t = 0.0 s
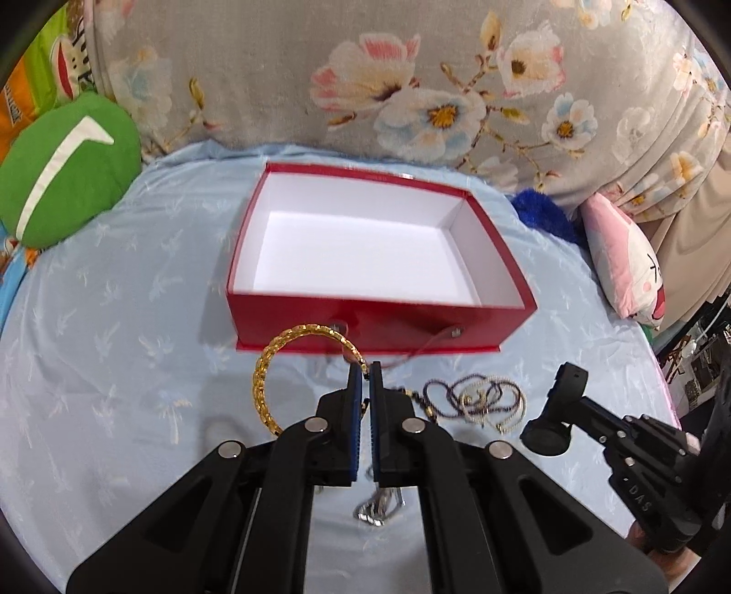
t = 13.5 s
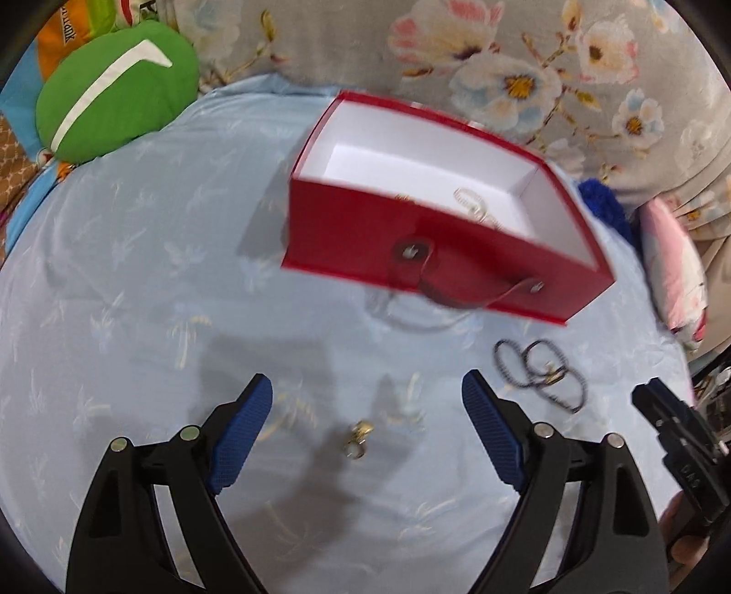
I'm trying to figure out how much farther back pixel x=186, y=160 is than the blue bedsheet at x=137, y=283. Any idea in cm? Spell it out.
Eleven centimetres.
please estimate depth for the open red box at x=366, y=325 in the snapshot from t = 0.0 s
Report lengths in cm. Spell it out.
Twenty-six centimetres.
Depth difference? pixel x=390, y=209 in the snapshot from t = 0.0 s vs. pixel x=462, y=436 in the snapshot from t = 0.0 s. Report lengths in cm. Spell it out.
Eighteen centimetres.
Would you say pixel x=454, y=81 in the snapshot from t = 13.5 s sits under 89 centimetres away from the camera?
Yes.
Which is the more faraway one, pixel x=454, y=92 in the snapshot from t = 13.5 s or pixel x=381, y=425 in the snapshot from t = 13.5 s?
Pixel x=454, y=92 in the snapshot from t = 13.5 s.
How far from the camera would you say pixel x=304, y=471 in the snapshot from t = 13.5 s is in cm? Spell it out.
Fifteen centimetres.
